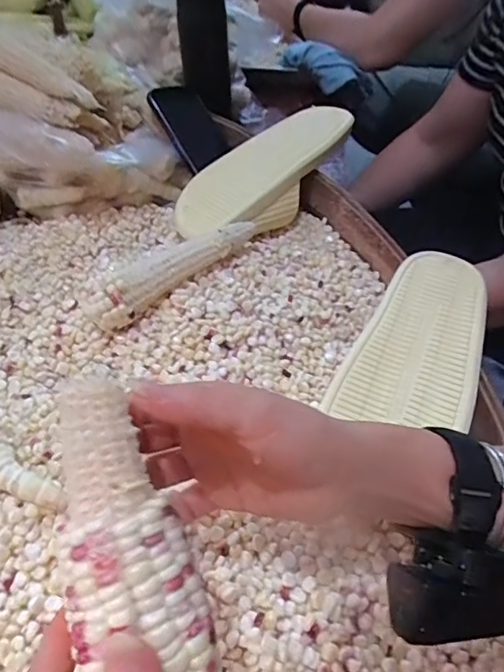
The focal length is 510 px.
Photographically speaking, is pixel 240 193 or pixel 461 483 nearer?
pixel 461 483

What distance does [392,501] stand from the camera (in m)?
0.25

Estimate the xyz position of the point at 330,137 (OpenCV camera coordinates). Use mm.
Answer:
(94, -239, 618)

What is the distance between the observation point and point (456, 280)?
0.46m

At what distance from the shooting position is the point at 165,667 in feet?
0.59

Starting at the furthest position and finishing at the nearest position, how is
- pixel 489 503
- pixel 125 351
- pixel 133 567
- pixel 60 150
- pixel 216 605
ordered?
pixel 60 150
pixel 125 351
pixel 216 605
pixel 489 503
pixel 133 567

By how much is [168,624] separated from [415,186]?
33.28 inches

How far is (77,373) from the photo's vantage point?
45.5 centimetres

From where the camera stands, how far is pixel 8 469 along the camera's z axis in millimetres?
352

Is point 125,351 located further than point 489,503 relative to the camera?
Yes

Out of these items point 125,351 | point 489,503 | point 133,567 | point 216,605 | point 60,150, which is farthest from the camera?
point 60,150

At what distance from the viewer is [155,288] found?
46.6cm

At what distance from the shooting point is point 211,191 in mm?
605

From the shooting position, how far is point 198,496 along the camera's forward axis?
0.27 m

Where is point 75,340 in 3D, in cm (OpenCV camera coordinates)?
(-16.1, 0.4, 47.1)

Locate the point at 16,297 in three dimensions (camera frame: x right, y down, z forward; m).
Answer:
(-0.226, -0.037, 0.493)

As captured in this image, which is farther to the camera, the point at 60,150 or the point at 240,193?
the point at 240,193

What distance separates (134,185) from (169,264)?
18.2 cm

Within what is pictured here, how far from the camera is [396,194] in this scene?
0.92 m

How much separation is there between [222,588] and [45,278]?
0.36 meters

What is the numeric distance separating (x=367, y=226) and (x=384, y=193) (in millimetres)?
433

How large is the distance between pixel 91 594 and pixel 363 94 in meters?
0.91

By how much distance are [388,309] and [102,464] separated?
0.34 m
